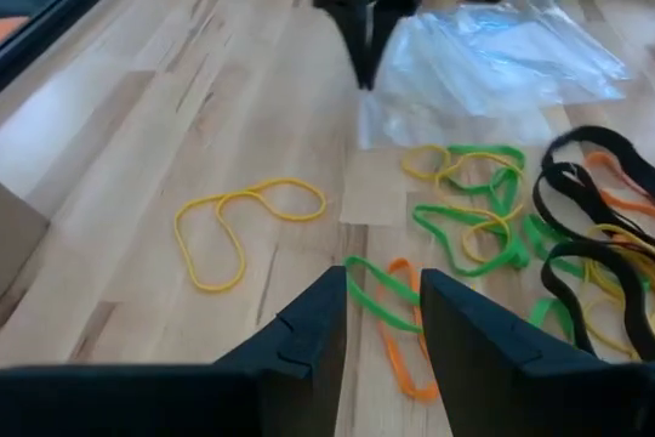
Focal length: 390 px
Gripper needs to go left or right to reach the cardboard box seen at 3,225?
Left
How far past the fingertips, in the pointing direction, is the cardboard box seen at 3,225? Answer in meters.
0.109 meters
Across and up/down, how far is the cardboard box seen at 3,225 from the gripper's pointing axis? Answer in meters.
0.208 meters left and 0.022 meters down
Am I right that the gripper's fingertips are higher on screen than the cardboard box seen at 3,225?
No
